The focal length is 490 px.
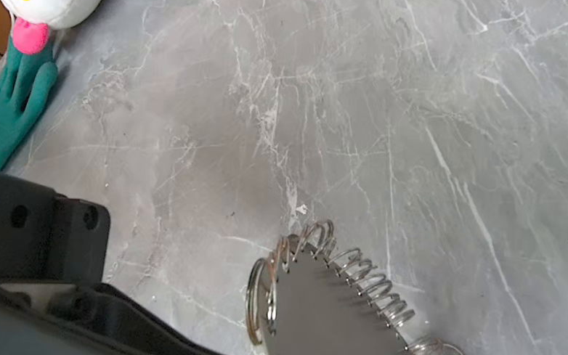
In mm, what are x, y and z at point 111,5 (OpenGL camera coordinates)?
(-158, 150, -471)

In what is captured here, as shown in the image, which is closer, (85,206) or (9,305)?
(9,305)

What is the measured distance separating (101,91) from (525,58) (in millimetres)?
346

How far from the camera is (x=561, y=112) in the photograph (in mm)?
251

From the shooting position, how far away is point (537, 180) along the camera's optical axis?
0.25 metres

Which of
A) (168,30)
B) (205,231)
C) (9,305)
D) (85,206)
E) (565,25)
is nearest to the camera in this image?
(9,305)

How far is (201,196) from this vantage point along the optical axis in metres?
0.36

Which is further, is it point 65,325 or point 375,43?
point 375,43

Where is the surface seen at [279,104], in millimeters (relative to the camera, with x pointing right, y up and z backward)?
(-2, 48, -345)

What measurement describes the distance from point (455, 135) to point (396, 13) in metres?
0.09

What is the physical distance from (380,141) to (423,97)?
0.120 feet

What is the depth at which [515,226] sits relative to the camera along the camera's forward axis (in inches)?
9.78

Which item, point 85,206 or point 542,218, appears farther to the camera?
point 542,218

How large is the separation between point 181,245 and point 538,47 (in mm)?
260

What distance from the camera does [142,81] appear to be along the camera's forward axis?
0.42 m

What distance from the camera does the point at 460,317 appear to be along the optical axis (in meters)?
0.25

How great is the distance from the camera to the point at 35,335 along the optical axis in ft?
0.36

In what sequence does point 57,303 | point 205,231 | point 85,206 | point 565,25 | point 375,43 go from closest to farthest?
point 57,303 < point 85,206 < point 565,25 < point 375,43 < point 205,231

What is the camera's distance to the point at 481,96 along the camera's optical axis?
0.903 ft

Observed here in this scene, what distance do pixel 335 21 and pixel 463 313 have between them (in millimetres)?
200

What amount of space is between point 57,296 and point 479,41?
25.5cm

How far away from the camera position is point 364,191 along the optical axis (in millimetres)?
297

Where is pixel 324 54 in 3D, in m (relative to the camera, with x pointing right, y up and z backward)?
(0.030, 0.080, -0.338)
